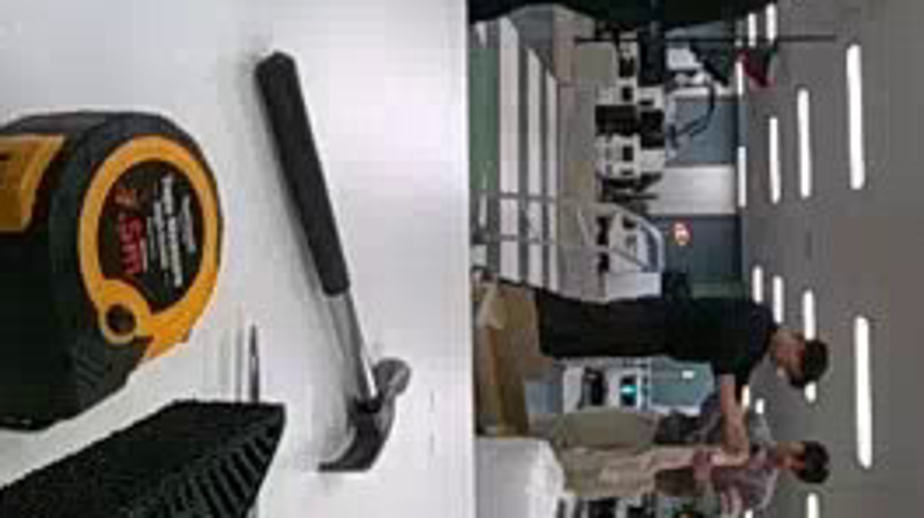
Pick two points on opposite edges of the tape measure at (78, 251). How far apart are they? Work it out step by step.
Actual size: about 8.1 cm
Endpoints: (78, 113), (78, 411)
Size in pixels = 411 - 113 = 298 px
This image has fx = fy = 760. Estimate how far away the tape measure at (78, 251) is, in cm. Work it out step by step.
Depth = focal length * actual size / size in pixels = 760 * 8.1 / 298 = 20.7 cm
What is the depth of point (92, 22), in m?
0.26
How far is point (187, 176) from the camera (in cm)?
24.1
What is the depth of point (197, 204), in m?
0.25
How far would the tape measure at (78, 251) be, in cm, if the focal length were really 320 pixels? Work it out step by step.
Depth = focal length * actual size / size in pixels = 320 * 8.1 / 298 = 8.7 cm
